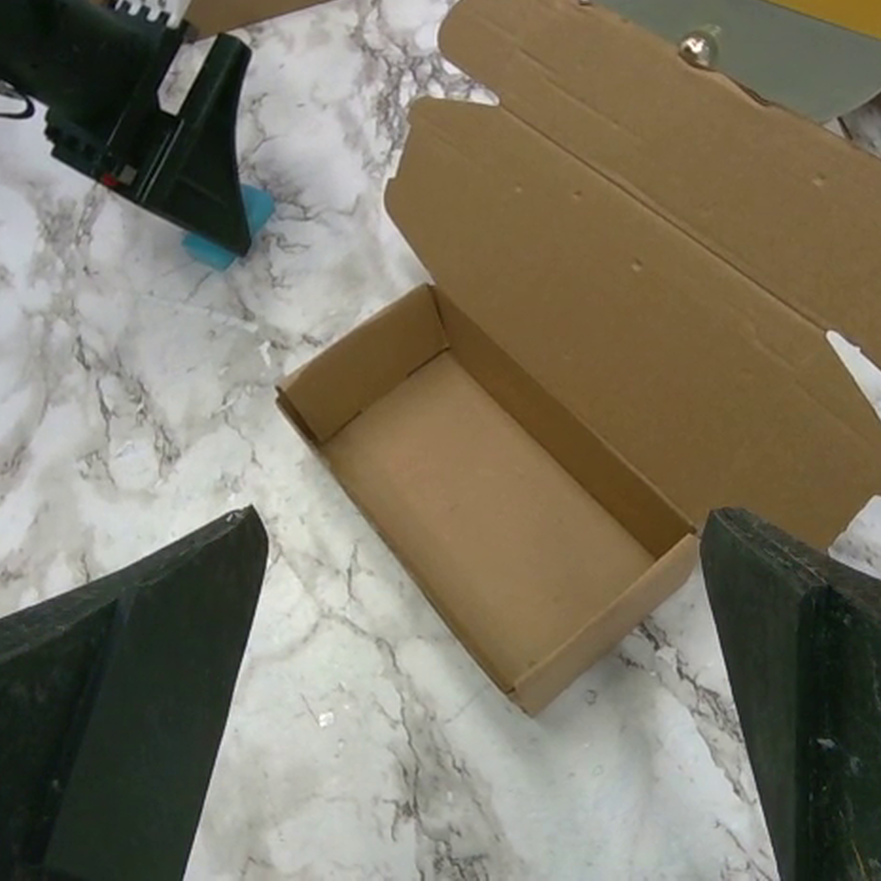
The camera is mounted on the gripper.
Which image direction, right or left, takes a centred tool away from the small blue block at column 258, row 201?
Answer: Right.
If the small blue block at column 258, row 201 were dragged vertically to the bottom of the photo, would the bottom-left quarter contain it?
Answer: Yes.
